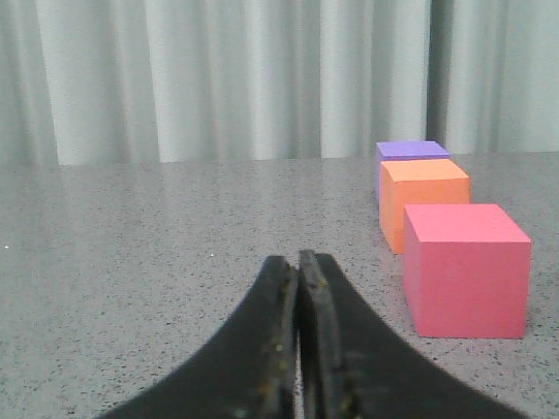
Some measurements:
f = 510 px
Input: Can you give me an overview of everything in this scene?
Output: Three plain blocks, one pinkish-red, one orange and one purple, are on the right side of a grey speckled surface. A pale, curtain-like backdrop with vertical folds fills the background. A dark, blurry object, probably part of the gripper, pokes in from the bottom edge.
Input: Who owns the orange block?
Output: Can't tell from the photo.
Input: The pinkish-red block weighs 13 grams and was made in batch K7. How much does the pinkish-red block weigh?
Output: 13 grams
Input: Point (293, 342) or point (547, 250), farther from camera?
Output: Point (547, 250).
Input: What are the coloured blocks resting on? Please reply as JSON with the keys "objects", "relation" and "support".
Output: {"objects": "coloured blocks", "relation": "on", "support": "grey speckled surface"}
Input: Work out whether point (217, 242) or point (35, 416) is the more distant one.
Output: Point (217, 242).
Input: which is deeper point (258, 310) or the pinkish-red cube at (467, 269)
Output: The pinkish-red cube at (467, 269).
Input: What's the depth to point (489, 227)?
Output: 11.5 inches.
